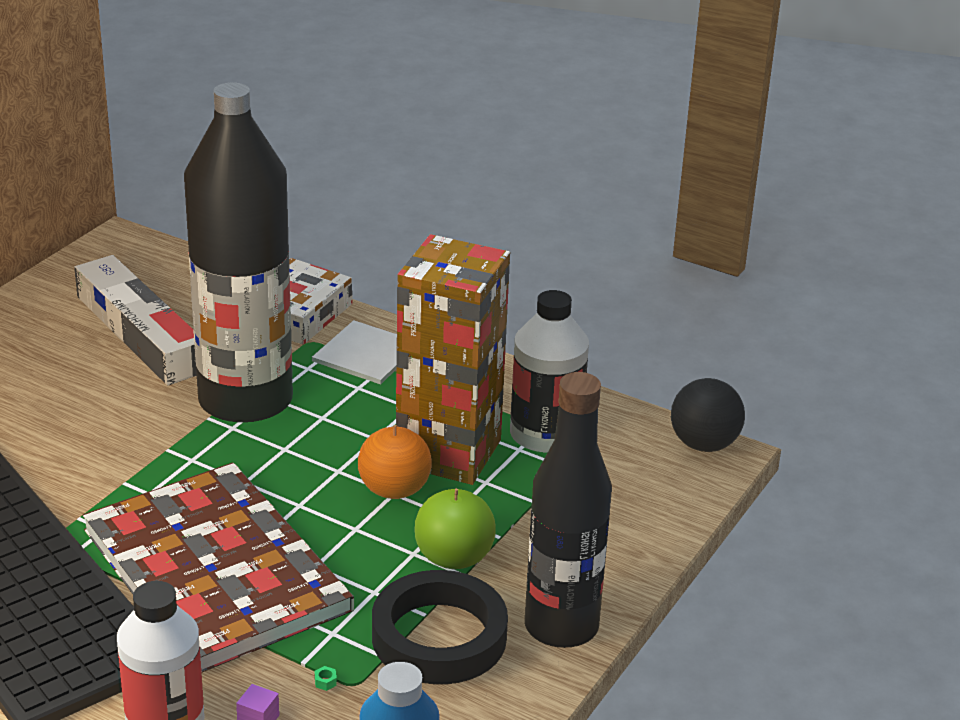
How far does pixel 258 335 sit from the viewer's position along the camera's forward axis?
1613 millimetres

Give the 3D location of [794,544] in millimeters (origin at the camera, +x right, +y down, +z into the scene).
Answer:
(502, 295, 2905)

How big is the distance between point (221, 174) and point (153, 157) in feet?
8.095

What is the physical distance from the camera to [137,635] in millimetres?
1281

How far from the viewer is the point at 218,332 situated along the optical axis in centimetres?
161.0

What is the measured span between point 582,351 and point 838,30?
3176 mm

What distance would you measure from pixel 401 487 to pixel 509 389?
218 mm

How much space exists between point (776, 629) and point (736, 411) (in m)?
1.194

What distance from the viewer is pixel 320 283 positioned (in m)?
1.811

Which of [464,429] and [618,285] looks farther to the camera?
[618,285]

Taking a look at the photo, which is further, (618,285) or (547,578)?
(618,285)

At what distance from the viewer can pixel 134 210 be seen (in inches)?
147.06

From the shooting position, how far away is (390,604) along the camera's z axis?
4.671ft

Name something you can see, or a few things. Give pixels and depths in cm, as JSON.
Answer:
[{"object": "book", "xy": [221, 561], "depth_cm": 147.2}]

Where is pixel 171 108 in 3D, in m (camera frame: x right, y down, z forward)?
(-0.701, -0.571, 4.134)

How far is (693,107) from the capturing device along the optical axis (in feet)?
11.348

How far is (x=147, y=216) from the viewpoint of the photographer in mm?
3716

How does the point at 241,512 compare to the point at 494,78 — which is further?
the point at 494,78
